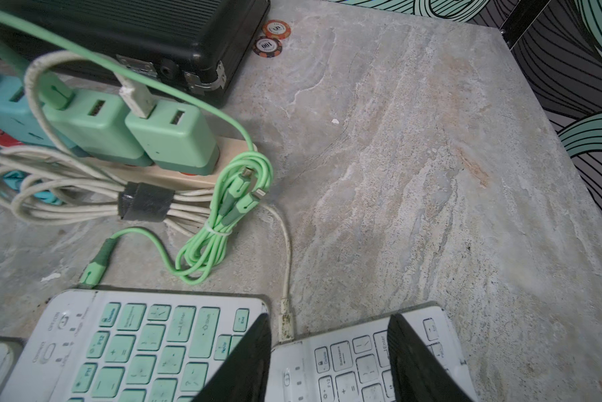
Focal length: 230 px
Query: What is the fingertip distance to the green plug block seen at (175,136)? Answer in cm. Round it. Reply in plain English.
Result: Straight-line range from the fingertips to the green plug block seen at (175,136): 15 cm.
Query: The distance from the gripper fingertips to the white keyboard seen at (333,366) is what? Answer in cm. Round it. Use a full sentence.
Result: From the fingertips, the distance to the white keyboard seen at (333,366) comes to 10 cm.
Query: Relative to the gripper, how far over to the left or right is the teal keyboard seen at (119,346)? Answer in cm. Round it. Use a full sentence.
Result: With respect to the gripper tips, the lateral displacement of the teal keyboard seen at (119,346) is 14 cm left.
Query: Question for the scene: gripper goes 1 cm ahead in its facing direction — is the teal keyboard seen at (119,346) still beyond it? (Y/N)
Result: Y
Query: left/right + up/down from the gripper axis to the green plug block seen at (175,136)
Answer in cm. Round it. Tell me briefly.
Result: Move the gripper 10 cm left and 6 cm up.
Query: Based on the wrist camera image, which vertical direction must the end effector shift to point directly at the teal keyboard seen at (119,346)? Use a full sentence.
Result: In the camera picture, the jaws need to travel toward the teal keyboard seen at (119,346) by going down.
